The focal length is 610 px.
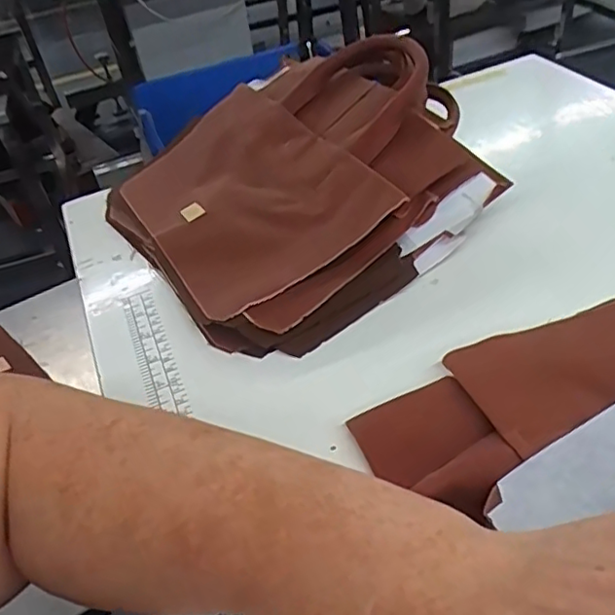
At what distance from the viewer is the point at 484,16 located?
2268 mm

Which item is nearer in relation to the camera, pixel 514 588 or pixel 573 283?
pixel 514 588

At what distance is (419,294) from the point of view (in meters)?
0.405

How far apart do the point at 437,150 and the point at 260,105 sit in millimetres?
175

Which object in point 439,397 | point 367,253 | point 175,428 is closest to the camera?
point 175,428

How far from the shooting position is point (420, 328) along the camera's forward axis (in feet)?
1.283

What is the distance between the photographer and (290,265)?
398 millimetres

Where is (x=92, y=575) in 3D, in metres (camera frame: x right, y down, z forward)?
(-0.088, 0.110, 0.248)

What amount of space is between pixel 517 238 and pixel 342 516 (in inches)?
10.49

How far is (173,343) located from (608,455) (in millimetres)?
264

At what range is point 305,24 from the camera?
2.259 metres

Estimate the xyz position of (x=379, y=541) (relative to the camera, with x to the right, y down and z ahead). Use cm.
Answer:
(2.6, 8.5, 22.2)

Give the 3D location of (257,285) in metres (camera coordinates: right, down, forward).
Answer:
(-0.032, -0.014, 0.392)

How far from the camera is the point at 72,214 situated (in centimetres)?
54.3

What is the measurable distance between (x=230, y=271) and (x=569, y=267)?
236 mm

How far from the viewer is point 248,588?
0.768 feet

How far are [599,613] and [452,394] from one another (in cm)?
15.8

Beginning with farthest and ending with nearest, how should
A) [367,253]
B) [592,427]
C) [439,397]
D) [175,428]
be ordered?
[367,253] > [439,397] > [592,427] > [175,428]

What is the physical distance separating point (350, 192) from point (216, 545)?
0.263 metres

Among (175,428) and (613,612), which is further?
(175,428)

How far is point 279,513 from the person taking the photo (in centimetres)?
23.5

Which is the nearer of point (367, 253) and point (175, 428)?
point (175, 428)

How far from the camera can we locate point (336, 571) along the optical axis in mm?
220
